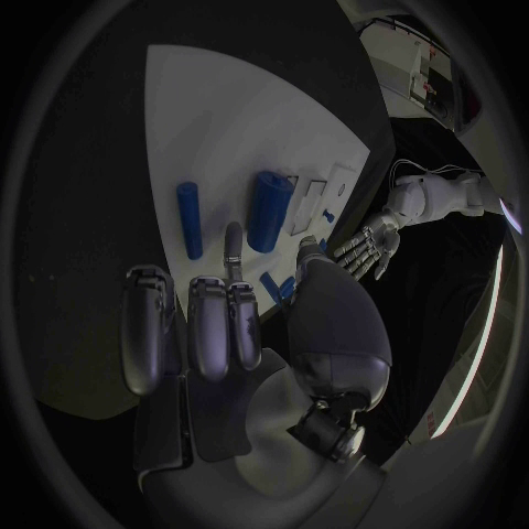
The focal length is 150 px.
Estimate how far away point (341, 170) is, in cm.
19.8
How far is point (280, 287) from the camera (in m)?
0.343
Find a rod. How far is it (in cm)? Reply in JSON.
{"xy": [189, 218], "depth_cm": 9.7}
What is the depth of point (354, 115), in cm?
14.8
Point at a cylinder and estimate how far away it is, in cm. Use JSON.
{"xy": [268, 211], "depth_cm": 12.2}
